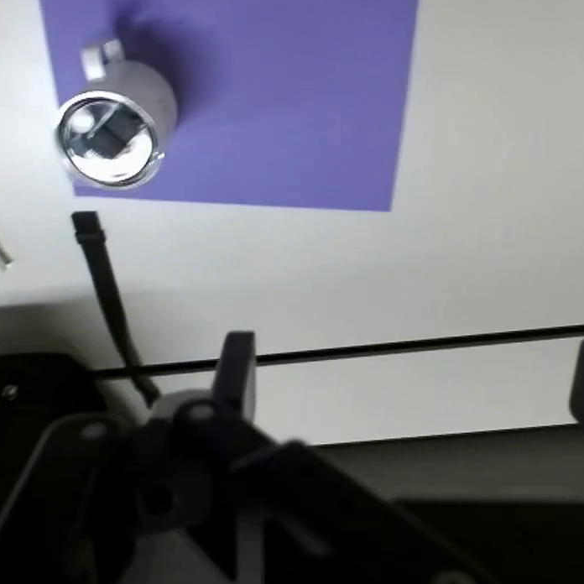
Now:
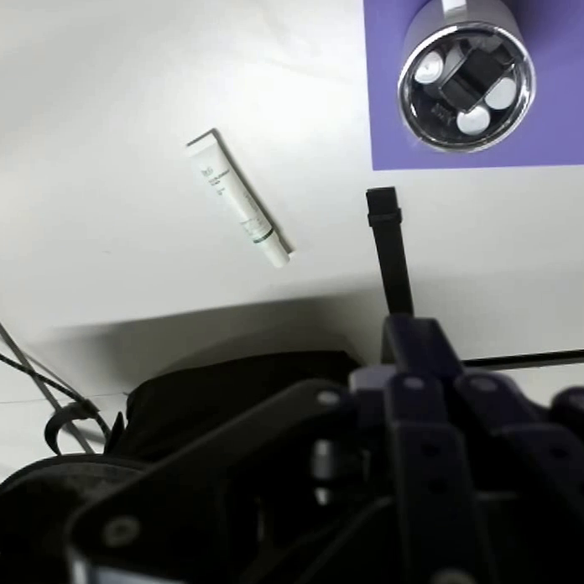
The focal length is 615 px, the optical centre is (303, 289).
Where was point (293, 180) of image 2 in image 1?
[4, 199]
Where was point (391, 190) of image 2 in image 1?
[93, 214]
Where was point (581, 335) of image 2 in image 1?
[264, 341]
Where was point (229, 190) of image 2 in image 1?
out of view
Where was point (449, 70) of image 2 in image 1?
[98, 124]
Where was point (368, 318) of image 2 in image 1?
[88, 324]
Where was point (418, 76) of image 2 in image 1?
[71, 127]
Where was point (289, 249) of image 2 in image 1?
[7, 260]
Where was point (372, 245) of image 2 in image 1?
[83, 259]
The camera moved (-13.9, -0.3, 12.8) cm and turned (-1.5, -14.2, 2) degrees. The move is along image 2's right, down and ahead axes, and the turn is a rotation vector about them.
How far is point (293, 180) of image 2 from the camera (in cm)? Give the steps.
Match in image 1: (4, 199)
Lens distortion: small
With the camera's turn undone = (4, 199) rotated by (1.5, 14.2, -2) degrees = (172, 198)
Shift in x = 172 - 293 = -121 px
Pixels from centre = 172 - 303 = -131 px
Depth = (focal length · move right - pixels from centre · move ahead) / shift = (615 · (-13.9) - (-131) · 12.8) / (-121) = (-8548.5 - (-1676.8)) / (-121) = -6871.7 / (-121) = 56.8 cm
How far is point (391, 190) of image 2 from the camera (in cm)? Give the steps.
Match in image 1: (93, 214)
Lens distortion: small
With the camera's turn undone = (93, 214) rotated by (1.5, 14.2, -2) degrees = (250, 206)
Shift in x = 250 - 391 = -141 px
Pixels from centre = 250 - 303 = -53 px
Depth = (focal length · move right - pixels from centre · move ahead) / shift = (615 · (-13.9) - (-53) · 12.8) / (-141) = (-8548.5 - (-678.4)) / (-141) = -7870.1 / (-141) = 55.8 cm
